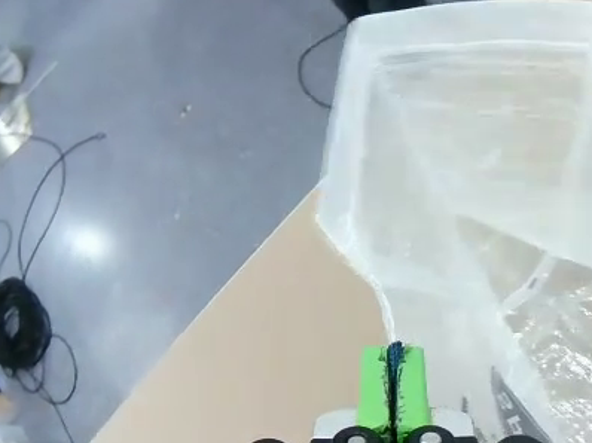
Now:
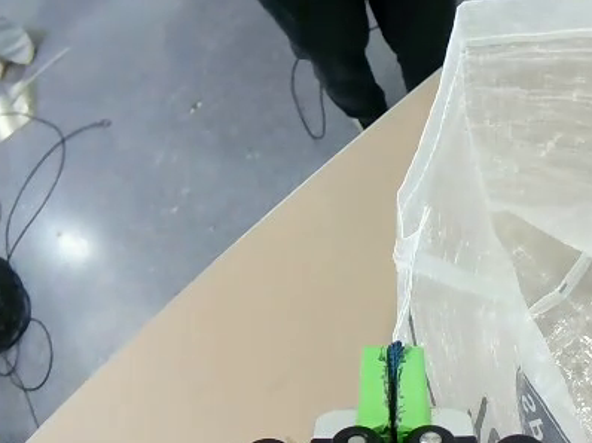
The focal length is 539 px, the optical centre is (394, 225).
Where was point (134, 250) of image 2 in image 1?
[143, 259]
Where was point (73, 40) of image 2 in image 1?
[60, 54]
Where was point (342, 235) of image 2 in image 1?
[309, 290]
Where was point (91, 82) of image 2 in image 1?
[82, 95]
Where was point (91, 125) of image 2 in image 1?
[87, 138]
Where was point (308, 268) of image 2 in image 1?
[281, 323]
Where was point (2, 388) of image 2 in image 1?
[32, 404]
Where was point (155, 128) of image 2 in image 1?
[150, 136]
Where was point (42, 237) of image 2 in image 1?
[54, 254]
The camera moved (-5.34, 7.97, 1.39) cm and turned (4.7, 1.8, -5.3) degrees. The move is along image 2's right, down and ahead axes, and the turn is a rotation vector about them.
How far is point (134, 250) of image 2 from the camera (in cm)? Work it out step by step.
Match in image 1: (143, 259)
Lens distortion: too large to triangulate
Estimated depth ~ 151.3 cm
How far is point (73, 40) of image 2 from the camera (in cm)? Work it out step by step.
Match in image 1: (60, 54)
Lens distortion: too large to triangulate
Estimated depth ~ 191.9 cm
